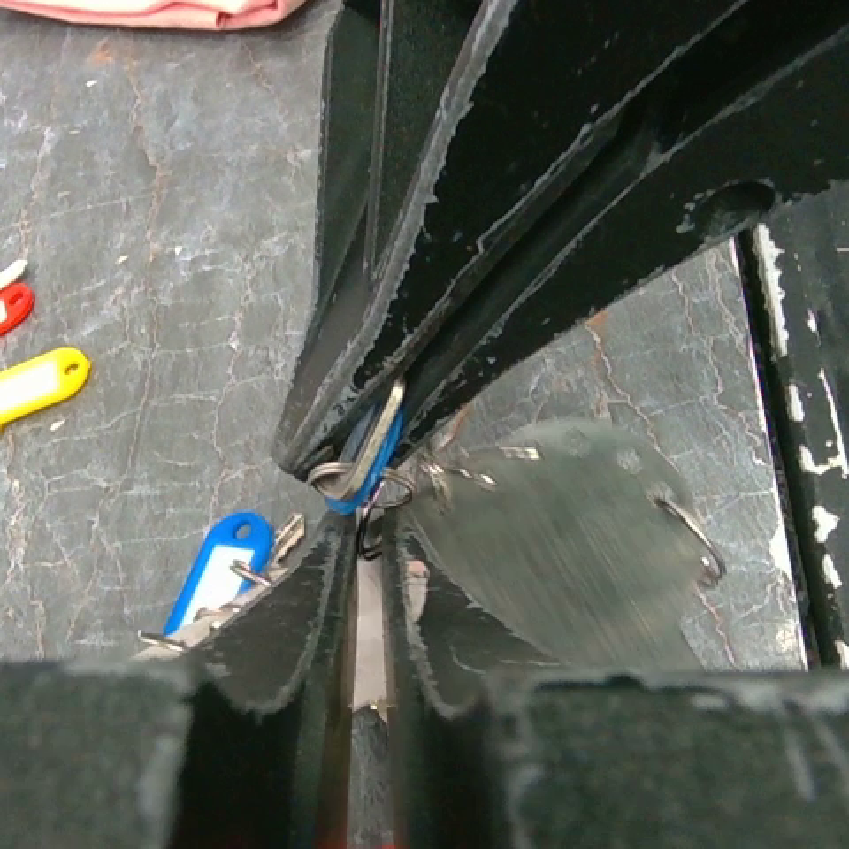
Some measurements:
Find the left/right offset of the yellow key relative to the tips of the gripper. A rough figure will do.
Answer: Looks like 0.12 m left.
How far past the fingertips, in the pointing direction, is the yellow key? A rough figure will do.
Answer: 0.10 m or so.
